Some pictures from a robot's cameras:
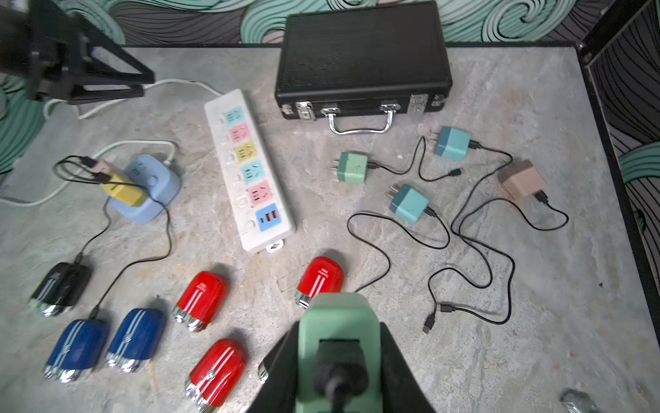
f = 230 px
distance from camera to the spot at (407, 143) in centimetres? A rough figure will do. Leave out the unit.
42

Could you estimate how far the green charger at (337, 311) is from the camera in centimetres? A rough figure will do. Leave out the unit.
7

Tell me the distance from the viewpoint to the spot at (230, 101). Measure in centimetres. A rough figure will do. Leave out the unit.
45

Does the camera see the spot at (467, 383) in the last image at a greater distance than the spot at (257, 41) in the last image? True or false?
False

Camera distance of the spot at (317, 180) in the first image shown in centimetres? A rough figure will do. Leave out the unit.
41

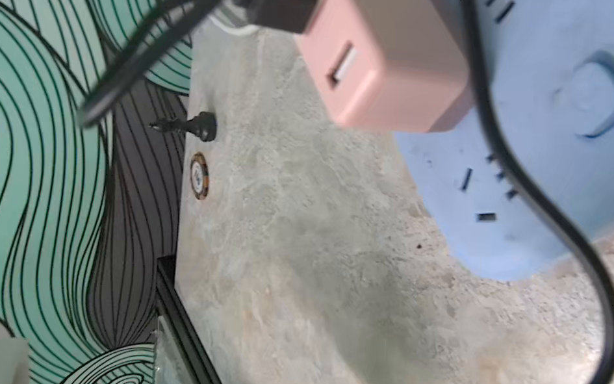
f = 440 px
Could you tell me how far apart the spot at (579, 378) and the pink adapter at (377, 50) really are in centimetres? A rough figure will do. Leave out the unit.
12

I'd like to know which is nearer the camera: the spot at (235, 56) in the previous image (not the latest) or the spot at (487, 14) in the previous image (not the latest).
spot at (487, 14) in the previous image (not the latest)

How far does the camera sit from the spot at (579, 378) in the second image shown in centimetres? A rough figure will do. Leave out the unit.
13

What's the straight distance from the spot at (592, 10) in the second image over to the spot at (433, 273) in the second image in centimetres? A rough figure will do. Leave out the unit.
12

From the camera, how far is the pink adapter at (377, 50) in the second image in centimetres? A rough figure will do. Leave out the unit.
10

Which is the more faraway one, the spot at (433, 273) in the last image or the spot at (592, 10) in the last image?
spot at (433, 273) in the last image

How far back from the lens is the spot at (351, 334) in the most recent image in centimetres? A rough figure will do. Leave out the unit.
24

